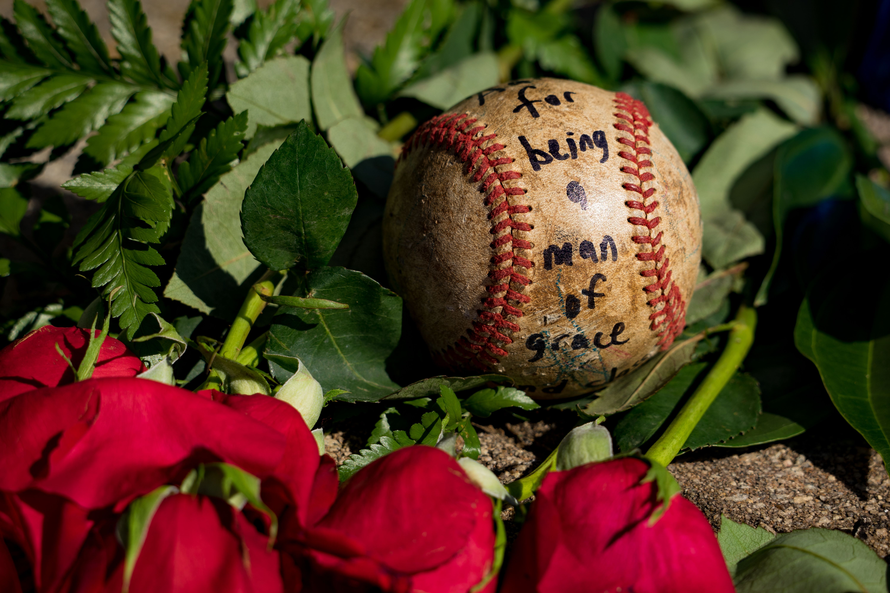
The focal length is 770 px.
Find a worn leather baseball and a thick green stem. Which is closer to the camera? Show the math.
Worn leather baseball: at (544, 236), depth ≈ 17.0 cm
Thick green stem: at (707, 388), depth ≈ 19.1 cm
Compare the depths: 17.0 < 19.1
Closer: worn leather baseball
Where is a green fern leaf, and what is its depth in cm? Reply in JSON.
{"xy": [125, 245], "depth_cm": 16.7}
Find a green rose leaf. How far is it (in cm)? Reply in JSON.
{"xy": [219, 245], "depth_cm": 18.7}
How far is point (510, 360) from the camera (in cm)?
18.0
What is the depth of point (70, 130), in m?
0.197
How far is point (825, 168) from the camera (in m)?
0.252
